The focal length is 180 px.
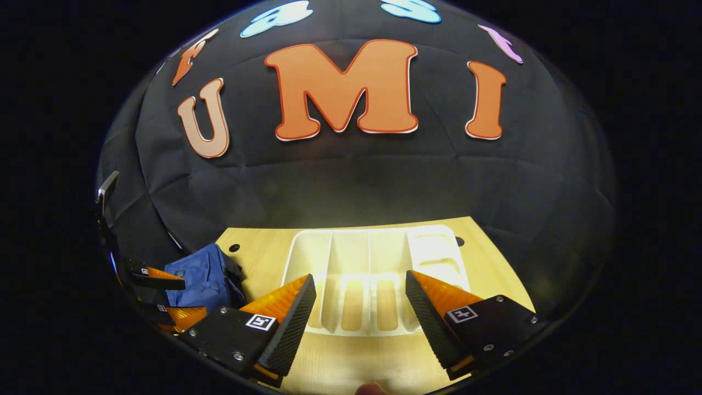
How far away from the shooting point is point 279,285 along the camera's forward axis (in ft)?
1.427

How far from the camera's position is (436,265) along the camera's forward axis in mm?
291

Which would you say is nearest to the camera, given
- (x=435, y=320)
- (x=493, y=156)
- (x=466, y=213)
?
(x=435, y=320)

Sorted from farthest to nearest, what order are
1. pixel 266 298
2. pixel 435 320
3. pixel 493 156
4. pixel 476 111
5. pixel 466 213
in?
pixel 466 213, pixel 493 156, pixel 476 111, pixel 266 298, pixel 435 320

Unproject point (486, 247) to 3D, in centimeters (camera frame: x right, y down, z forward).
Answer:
(45.6, 17.5, 45.8)

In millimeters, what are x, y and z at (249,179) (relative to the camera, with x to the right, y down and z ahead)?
(-351, -89, 529)

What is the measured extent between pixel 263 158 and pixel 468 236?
29.26 inches

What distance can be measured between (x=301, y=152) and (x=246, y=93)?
0.267 m

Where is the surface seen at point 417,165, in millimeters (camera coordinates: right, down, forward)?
(184, -118, 473)

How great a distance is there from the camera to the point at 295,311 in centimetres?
8.6

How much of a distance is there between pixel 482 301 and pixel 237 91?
0.627 meters

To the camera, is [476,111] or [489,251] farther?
[489,251]

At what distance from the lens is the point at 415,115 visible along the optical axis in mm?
370

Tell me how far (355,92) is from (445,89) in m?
0.227

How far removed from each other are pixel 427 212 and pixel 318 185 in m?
0.394

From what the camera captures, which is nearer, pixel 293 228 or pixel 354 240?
pixel 354 240

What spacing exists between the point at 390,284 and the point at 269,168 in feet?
1.691

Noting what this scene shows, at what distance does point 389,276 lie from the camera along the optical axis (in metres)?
0.435

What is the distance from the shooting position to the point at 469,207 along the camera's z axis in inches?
22.56

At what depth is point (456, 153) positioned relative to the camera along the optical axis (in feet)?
1.416

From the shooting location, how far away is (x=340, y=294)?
39.0 centimetres

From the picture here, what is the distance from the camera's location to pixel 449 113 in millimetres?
352

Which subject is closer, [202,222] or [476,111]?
[476,111]
